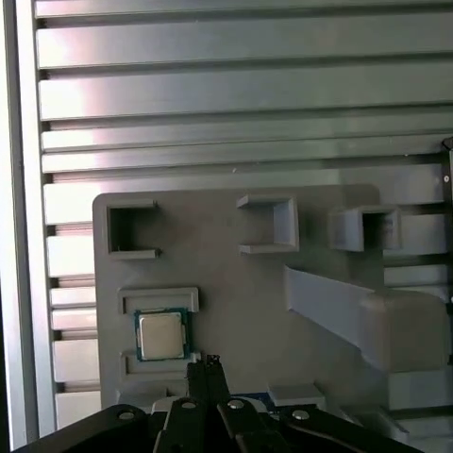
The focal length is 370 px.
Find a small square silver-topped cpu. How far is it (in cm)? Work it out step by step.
Position in the image: (160, 337)
Endpoints: (159, 313), (162, 359)
Apparent size = √((162 - 159)² + (359 - 313)²) = 46 px
Physical size ≈ 3.3 cm
Distance = focal length · physical size / apparent size = 370 · 3.3 / 46 = 26.5 cm
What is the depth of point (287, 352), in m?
0.279
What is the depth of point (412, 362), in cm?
14.0
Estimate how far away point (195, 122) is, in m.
0.286
